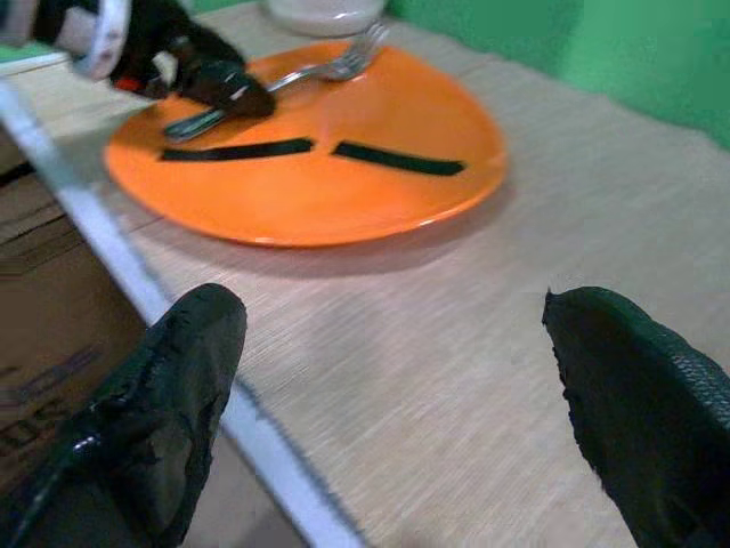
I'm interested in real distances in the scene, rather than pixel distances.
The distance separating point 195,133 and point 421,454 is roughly 226 millimetres.
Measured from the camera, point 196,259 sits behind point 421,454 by 64 millimetres.
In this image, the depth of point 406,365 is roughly 184 millimetres.
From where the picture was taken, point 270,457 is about 160 millimetres away.
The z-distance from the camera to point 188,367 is 71 millimetres.
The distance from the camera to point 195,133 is 280 millimetres.
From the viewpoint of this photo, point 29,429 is 583 millimetres away.
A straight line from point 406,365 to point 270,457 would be 61 millimetres long.
